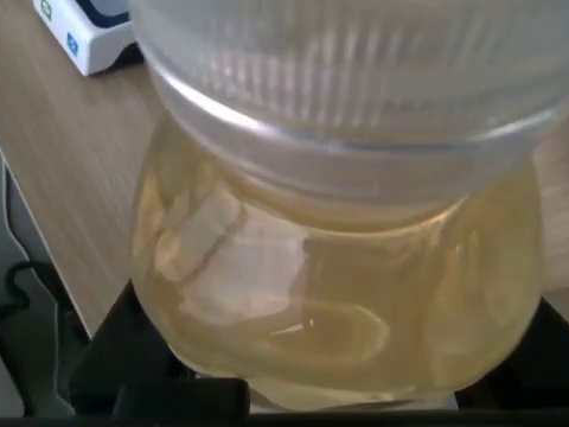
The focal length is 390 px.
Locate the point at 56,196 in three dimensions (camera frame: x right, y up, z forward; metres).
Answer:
(-0.197, 0.015, 0.328)

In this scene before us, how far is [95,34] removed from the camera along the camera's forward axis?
0.34m

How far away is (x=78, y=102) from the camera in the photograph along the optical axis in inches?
14.45

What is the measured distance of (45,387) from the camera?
832 mm

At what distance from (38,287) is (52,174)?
0.71 m

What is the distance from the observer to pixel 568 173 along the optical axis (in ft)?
1.41

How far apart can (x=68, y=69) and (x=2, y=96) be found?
0.07 metres

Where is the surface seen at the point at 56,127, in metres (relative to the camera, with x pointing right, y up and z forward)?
(-0.209, 0.079, 0.349)

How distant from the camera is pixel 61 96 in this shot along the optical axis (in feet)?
1.19

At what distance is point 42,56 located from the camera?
14.47 inches

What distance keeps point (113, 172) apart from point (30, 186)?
68 mm

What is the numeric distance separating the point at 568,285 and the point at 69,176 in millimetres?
553

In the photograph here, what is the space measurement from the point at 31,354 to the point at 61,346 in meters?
0.06

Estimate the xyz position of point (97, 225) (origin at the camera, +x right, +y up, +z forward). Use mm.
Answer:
(-163, -11, 335)

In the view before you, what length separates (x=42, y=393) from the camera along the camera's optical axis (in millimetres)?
825

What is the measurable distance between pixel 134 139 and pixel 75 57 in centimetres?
9.4

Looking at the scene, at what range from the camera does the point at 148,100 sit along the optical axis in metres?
0.40

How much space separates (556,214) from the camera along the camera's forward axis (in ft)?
1.47
